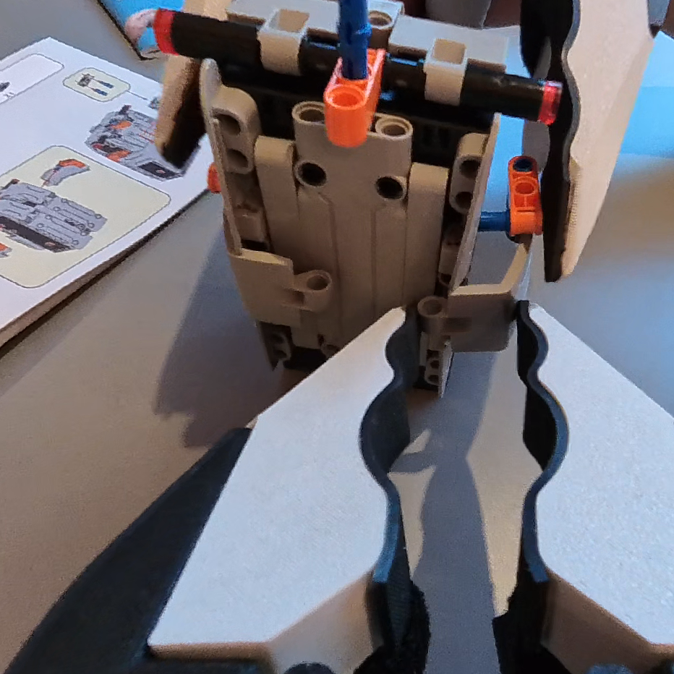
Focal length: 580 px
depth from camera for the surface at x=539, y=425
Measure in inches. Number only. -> 3.9
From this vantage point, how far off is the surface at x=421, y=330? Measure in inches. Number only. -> 5.9
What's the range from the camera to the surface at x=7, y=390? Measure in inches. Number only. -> 8.3
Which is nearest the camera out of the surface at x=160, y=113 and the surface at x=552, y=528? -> surface at x=552, y=528
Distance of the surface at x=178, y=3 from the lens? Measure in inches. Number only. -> 13.5
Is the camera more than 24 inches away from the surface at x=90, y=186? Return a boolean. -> false
